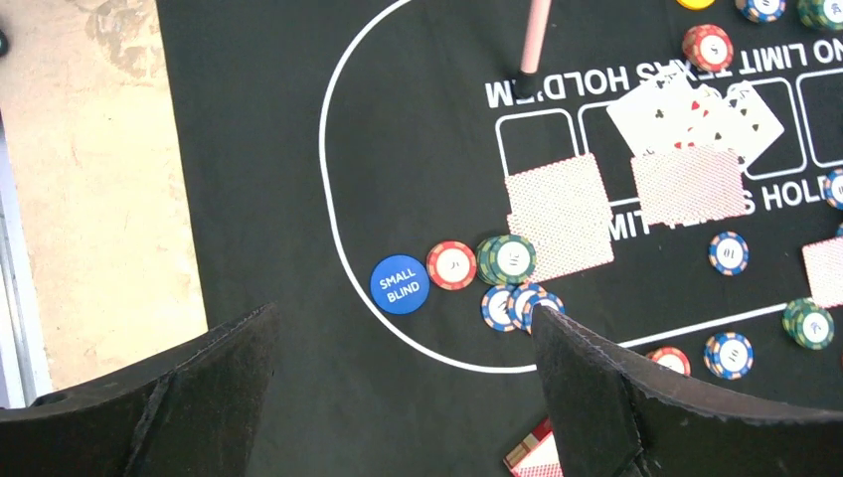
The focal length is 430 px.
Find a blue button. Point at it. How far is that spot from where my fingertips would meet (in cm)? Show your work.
Where the fingertips would meet: pixel (405, 312), depth ~ 14.8 cm
Blue button: pixel (401, 283), depth ~ 34.9 cm
Ahead = object depth - fingertip depth = 34.9 - 14.8 = 20.1 cm
Right of the fingertips ~ -1.4 cm
Down from the fingertips ~ 1.0 cm
Distance = sqrt(ahead**2 + right**2 + down**2) = sqrt(20.1**2 + (-1.4)**2 + 1.0**2) = 20.2 cm
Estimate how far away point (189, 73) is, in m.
0.34
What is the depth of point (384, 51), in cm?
36.3
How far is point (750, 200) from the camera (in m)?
0.40
